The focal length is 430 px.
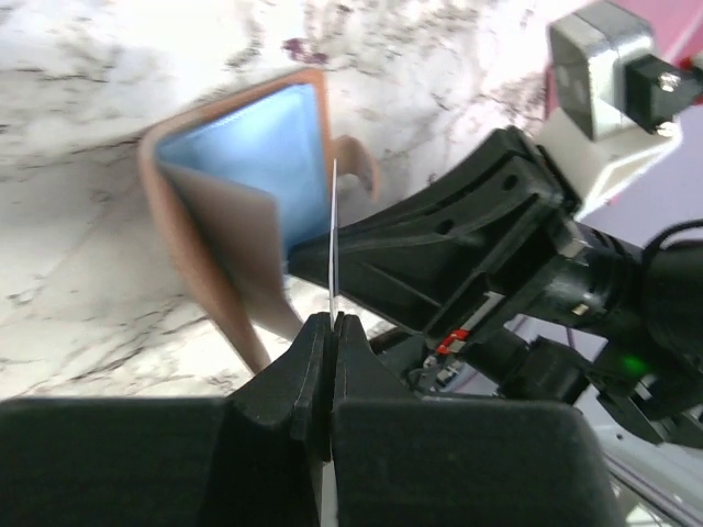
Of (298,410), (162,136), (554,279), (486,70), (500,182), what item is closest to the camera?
(298,410)

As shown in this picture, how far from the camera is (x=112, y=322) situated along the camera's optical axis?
18.5 cm

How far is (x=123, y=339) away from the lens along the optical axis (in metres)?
0.193

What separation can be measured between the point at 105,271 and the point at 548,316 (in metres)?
0.209

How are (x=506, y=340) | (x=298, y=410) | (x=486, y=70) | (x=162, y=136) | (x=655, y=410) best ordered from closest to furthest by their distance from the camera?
(x=298, y=410) → (x=162, y=136) → (x=655, y=410) → (x=486, y=70) → (x=506, y=340)

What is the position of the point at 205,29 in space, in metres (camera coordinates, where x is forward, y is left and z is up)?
(0.152, 0.053, 0.086)

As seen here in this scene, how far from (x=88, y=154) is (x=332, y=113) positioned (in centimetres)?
11.1

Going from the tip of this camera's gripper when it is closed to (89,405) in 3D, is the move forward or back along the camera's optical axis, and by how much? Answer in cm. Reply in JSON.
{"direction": "back", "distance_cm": 11.6}

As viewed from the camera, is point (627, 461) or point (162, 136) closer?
point (162, 136)

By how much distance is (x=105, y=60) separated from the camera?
0.447ft

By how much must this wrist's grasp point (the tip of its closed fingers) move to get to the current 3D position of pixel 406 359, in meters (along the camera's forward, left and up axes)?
(0.304, -0.061, -0.077)

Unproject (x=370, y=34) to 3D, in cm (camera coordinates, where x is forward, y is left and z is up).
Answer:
(20.5, -0.7, 11.3)

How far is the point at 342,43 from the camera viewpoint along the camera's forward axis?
0.644ft

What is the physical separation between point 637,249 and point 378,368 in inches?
8.19

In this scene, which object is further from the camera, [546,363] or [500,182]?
[546,363]

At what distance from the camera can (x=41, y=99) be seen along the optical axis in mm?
130

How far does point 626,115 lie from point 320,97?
12.8cm

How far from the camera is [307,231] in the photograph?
0.224 m

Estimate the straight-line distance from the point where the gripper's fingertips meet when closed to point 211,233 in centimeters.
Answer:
5.5

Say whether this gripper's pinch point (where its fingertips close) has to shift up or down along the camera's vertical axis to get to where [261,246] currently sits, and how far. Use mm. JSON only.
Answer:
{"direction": "up", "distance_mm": 26}

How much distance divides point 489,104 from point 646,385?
21.1cm

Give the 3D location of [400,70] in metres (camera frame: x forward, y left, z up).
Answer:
(0.232, -0.024, 0.107)

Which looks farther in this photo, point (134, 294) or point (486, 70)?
point (486, 70)

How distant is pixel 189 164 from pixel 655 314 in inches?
8.50

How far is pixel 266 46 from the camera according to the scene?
17.2cm

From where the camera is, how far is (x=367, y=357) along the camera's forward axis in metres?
0.100

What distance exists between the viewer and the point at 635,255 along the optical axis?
0.226m
